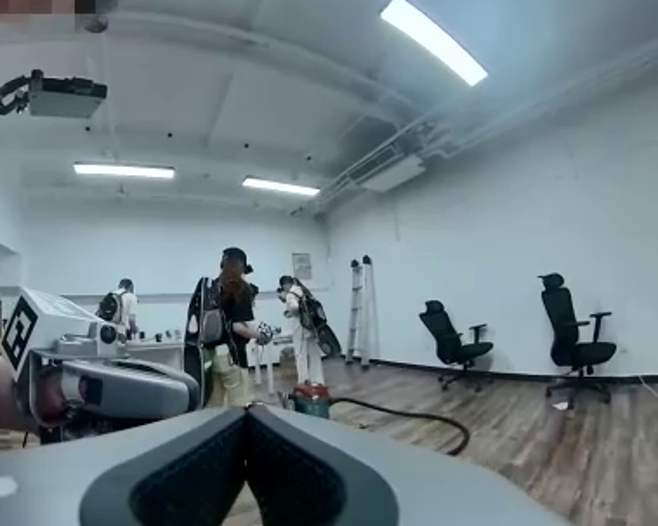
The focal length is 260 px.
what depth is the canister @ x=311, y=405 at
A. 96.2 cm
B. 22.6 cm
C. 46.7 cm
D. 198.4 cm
D. 198.4 cm
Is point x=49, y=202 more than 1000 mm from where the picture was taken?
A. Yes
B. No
A. Yes
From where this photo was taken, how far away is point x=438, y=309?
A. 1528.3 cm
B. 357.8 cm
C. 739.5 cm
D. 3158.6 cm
B. 357.8 cm
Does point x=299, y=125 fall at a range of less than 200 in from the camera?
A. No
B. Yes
B. Yes
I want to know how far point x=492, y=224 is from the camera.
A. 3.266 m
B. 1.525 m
A. 3.266 m
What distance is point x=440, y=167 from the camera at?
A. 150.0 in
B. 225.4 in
A. 150.0 in
